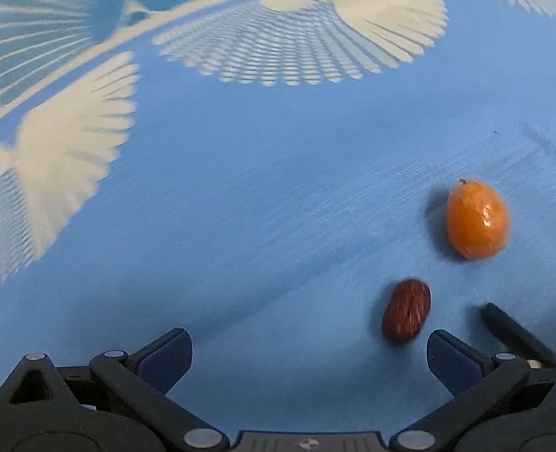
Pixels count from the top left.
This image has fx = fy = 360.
Q: How far away does the dark red date at (406, 309) sit from the point where this was shot?
A: around 15.9 cm
Q: How far away does pixel (303, 102) sit from the point where this was shot?
A: around 23.0 cm
Q: How far away does pixel (197, 58) sit from the point where this was shot?
A: around 26.2 cm
Q: How far away does pixel (489, 27) sit from the point where this was shot?
A: around 24.9 cm
Q: How far away does pixel (56, 445) sit from the point where this was shot?
A: around 4.9 cm
Q: How far away does pixel (38, 189) sit from the point where this was shot?
A: around 23.3 cm
Q: camera to pixel (377, 294) distance pls
A: around 17.1 cm
